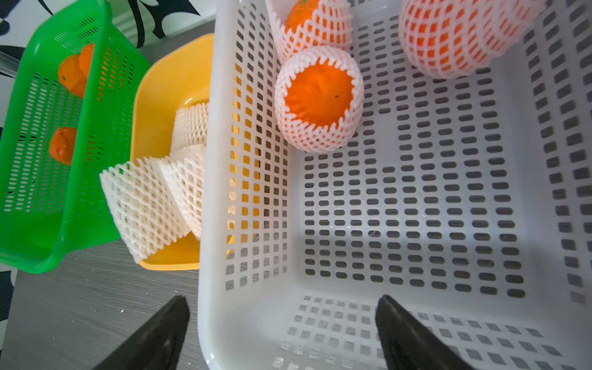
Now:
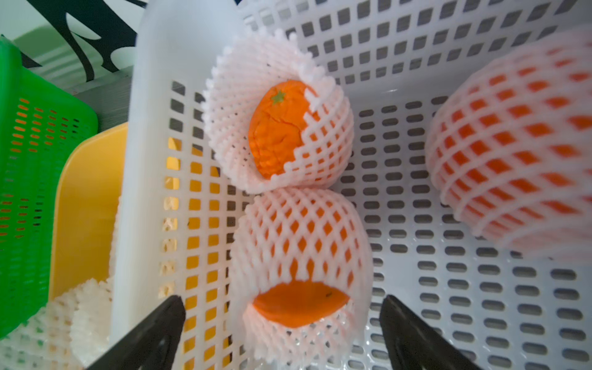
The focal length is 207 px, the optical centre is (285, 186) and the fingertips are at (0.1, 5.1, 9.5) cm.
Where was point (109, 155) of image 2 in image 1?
[171, 73]
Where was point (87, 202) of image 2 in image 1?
[153, 112]
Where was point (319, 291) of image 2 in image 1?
[332, 89]
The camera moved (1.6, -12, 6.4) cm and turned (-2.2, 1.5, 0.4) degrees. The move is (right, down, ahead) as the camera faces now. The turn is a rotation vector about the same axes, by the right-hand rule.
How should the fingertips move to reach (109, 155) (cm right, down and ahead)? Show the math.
In image 1: (171, 73)
Lens distortion: small, but non-square pixels can throw off triangulation
Depth by eye ≈ 20.4 cm
Right of the camera ≈ -17.3 cm
Down from the camera ≈ -2.9 cm
Offset = (right, down, depth) − fingertips = (-17.3, -2.9, 20.4) − (0.1, 5.1, 9.5) = (-17.4, -8.0, 10.9) cm
Between the fingers? no
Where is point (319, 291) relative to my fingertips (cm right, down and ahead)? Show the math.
In image 1: (332, 89)
Lens distortion: small, but non-square pixels can throw off triangulation
Depth by eye ≈ 9.7 cm
Right of the camera ≈ 1.6 cm
Down from the camera ≈ 4.6 cm
Offset = (right, down, depth) − fingertips = (1.6, 4.6, 9.7) − (0.1, 5.1, 9.5) = (1.5, -0.5, 0.2) cm
Between the fingers? yes
